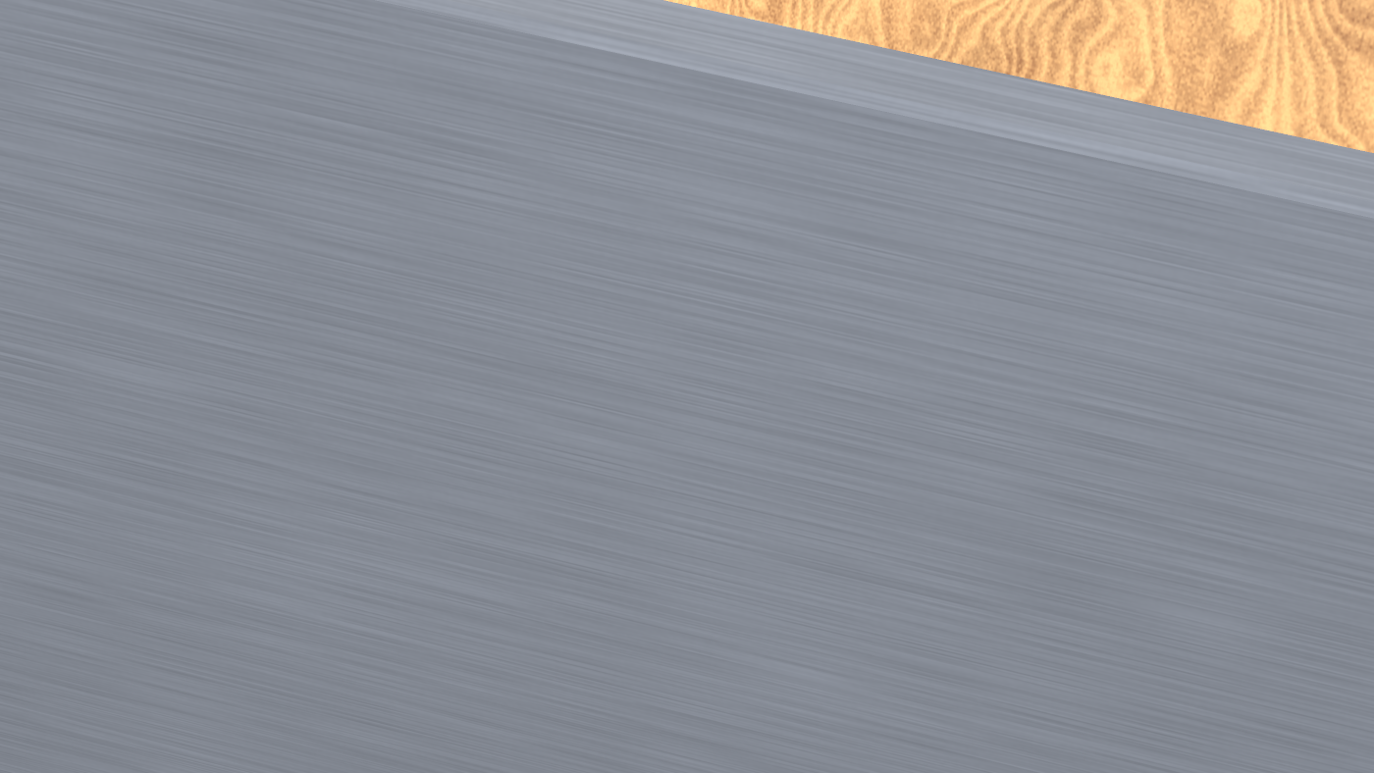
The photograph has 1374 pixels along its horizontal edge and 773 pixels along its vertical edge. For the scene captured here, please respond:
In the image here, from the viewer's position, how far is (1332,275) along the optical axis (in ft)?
0.85

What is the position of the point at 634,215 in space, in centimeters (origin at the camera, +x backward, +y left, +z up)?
(-27.7, 0.5, 1.7)

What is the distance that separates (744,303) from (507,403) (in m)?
0.03

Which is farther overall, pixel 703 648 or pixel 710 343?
pixel 703 648

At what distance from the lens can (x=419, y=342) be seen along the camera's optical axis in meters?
0.30

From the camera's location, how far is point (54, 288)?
31.0 cm

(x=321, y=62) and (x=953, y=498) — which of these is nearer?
(x=321, y=62)

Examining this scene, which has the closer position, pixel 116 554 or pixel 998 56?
pixel 116 554

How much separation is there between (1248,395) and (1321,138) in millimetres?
414

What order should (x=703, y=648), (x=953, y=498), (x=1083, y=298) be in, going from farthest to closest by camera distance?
(x=703, y=648), (x=953, y=498), (x=1083, y=298)

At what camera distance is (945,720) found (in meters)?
0.33

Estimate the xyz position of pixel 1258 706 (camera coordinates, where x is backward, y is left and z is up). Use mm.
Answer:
(-311, -62, -35)

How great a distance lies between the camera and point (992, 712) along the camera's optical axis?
325 mm

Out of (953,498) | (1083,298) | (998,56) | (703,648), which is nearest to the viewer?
(1083,298)

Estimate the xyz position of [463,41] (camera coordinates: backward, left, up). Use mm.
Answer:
(-265, 21, 32)

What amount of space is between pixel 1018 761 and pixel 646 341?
2.96 inches

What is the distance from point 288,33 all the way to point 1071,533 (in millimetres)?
95

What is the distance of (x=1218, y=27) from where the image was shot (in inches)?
27.45

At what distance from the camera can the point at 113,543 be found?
1.132 feet

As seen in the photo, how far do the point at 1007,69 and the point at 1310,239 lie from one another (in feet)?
1.66

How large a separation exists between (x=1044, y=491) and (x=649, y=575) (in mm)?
51

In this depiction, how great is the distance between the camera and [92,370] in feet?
1.05

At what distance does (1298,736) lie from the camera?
1.028ft
